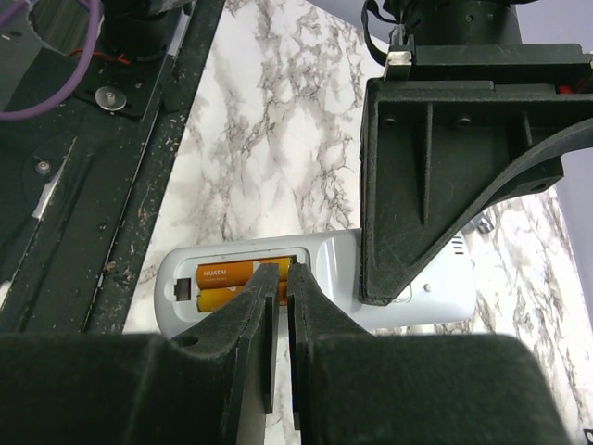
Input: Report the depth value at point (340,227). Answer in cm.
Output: Approximately 46.0 cm.
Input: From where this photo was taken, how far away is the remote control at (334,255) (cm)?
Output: Approximately 15.5 cm.
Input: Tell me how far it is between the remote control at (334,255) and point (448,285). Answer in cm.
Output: Approximately 4.8 cm.
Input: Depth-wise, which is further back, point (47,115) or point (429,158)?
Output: Point (47,115).
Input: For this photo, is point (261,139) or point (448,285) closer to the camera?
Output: Point (448,285).
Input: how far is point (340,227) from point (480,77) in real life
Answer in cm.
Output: Approximately 32.0 cm.
